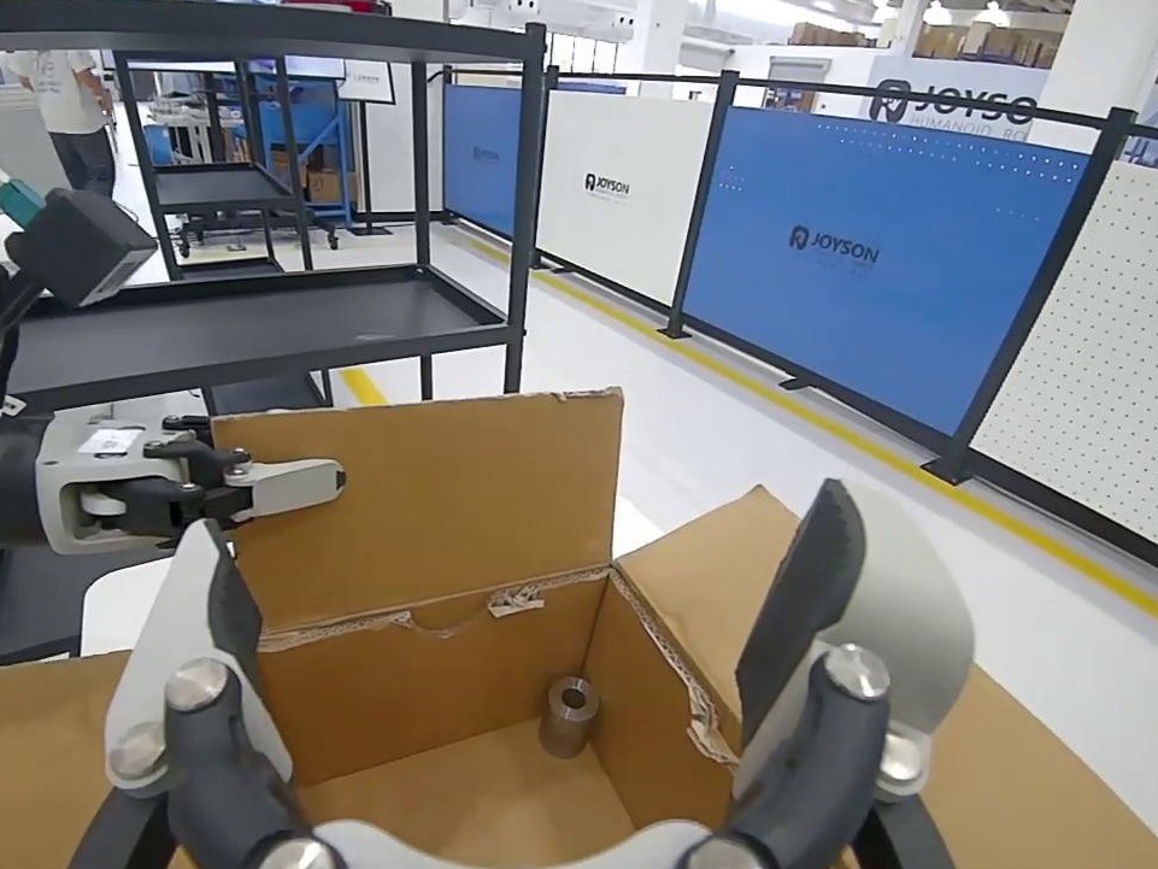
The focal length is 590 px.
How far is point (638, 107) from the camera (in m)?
2.805
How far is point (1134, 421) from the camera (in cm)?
160.0
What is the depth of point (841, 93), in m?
2.112
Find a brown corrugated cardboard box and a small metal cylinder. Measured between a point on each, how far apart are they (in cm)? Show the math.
Brown corrugated cardboard box: pixel (407, 715), depth ≈ 40.2 cm
Small metal cylinder: pixel (574, 702), depth ≈ 43.7 cm
Gap across the image ≈ 11.6 cm
Depth gap = 43.7 − 40.2 = 3.5 cm
Distance = √(gap across the image² + depth gap²) = √(11.6² + 3.5²) = 12.1 cm
